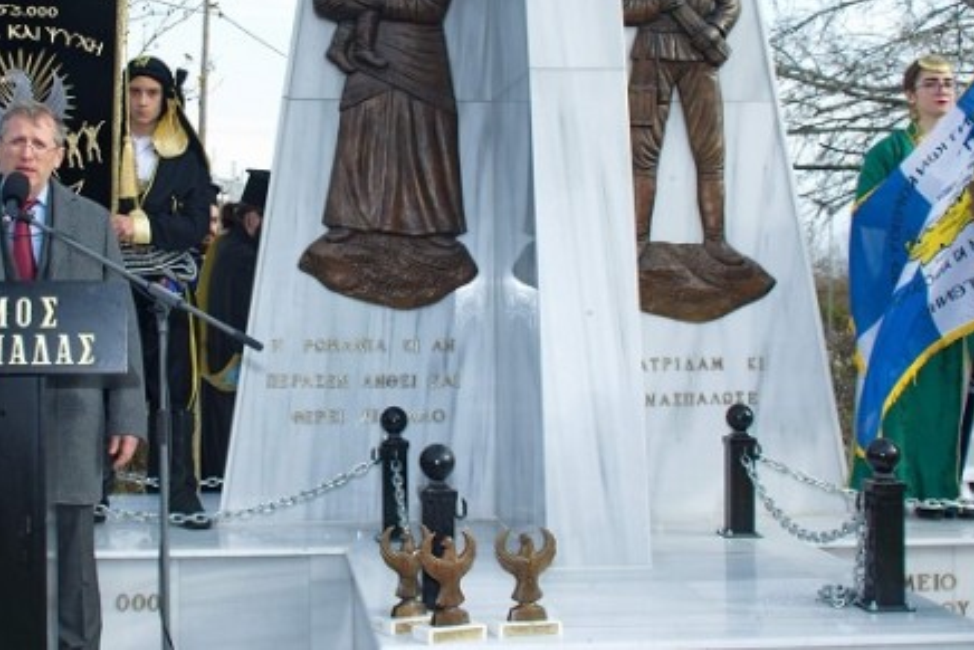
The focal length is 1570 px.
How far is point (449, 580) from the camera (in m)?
5.176
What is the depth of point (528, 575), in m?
5.242
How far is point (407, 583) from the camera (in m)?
5.305
